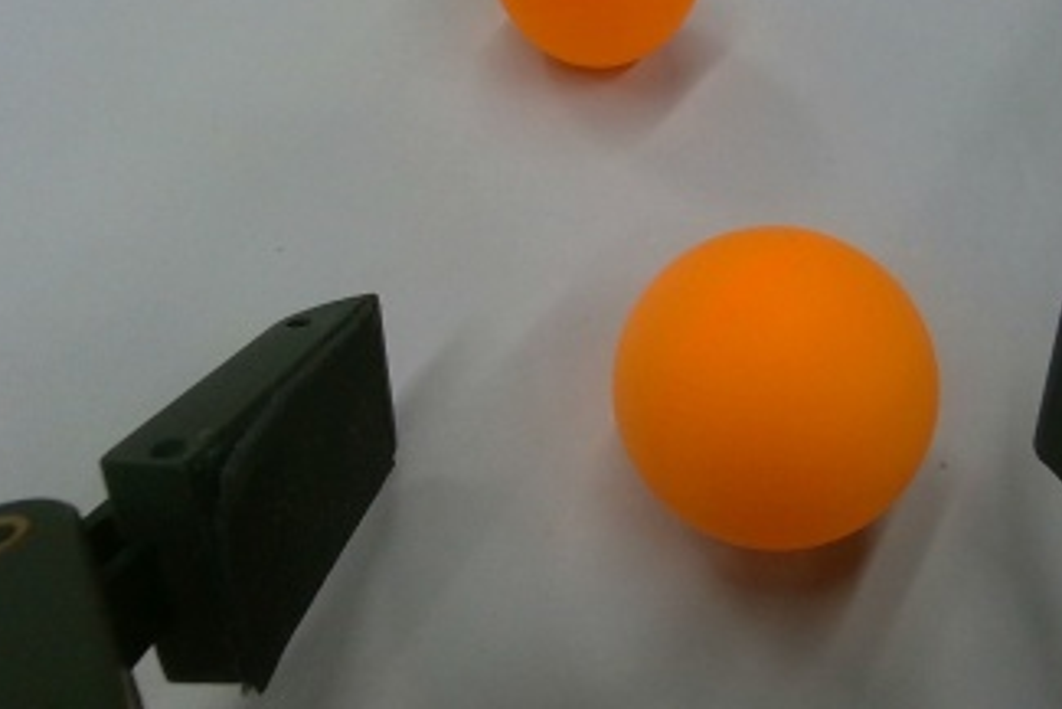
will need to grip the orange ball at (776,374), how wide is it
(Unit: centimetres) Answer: 3.8 cm.
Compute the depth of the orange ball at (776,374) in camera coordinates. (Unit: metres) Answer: 0.076 m.
